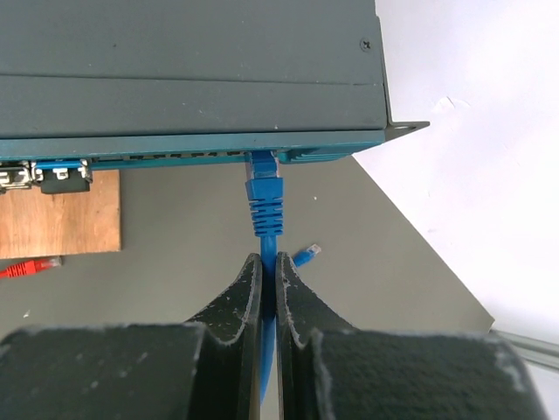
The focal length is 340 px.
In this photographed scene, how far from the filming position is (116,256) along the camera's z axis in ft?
1.198

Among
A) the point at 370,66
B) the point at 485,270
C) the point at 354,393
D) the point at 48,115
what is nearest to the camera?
the point at 354,393

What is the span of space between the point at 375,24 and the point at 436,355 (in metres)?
0.122

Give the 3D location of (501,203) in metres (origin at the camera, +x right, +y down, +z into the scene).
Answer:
(0.249, -0.011, 0.379)

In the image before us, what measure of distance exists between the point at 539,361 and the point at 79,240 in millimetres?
654

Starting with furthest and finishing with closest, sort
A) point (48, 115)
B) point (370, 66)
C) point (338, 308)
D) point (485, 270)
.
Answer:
point (485, 270)
point (338, 308)
point (370, 66)
point (48, 115)

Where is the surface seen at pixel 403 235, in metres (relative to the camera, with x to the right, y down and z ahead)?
(0.186, 0.034, 0.510)

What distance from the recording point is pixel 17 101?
3.36 inches

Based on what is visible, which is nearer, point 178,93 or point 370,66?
point 178,93

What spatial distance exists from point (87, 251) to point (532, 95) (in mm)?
431

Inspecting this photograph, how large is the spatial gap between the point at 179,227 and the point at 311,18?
1.037ft

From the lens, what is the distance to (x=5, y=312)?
12.84 inches

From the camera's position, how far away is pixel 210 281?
40.0 centimetres

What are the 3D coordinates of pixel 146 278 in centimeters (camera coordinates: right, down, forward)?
(-14.6, 7.2, 37.4)

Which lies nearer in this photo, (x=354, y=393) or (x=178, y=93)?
(x=354, y=393)

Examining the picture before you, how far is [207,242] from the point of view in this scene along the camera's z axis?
0.402m

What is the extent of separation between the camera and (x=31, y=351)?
0.034 m

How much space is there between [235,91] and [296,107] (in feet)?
0.067

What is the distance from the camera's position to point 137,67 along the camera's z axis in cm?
9.5

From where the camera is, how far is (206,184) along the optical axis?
16.05 inches

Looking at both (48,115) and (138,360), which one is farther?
(48,115)

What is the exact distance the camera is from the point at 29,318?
0.333 m

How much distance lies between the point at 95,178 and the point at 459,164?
1.293 feet
